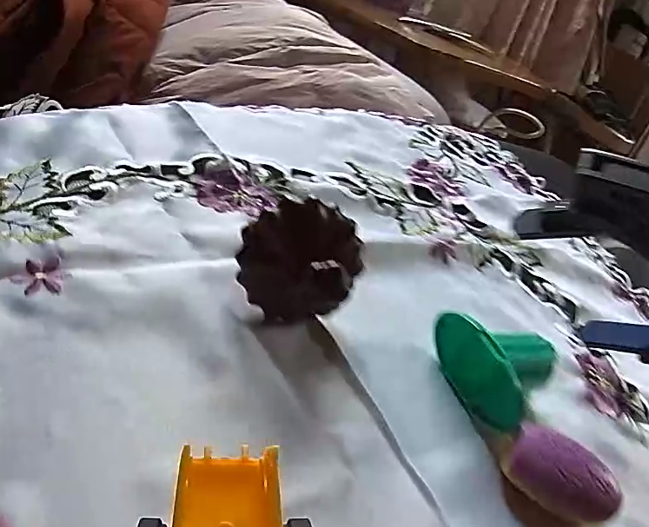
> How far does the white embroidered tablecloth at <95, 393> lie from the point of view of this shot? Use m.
It's roughly 0.194 m from the lens.
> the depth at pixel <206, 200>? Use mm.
I'd estimate 331 mm.
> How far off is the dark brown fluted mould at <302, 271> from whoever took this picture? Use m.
Roughly 0.251 m.
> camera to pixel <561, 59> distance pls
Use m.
Depth: 1.579 m.
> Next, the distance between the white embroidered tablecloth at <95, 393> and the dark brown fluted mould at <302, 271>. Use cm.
My estimate is 10.9 cm.
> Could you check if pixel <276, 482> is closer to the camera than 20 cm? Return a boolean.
True
